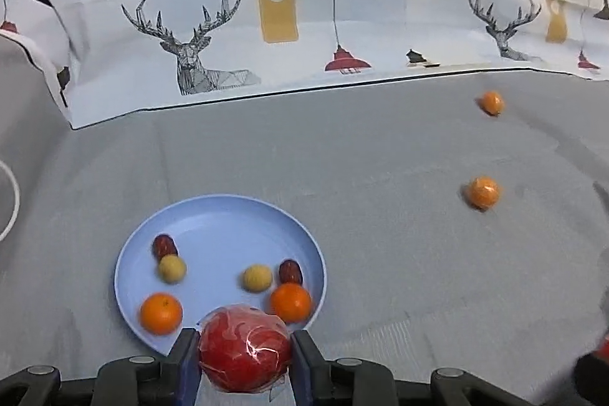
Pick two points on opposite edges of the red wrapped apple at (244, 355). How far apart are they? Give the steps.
Physical size ~ 2.7 cm
Edges: (244, 305), (244, 393)
Size in pixels = 393 - 305 = 88 px
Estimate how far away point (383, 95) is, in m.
0.67
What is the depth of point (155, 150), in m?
0.58
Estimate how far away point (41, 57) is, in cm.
52.9
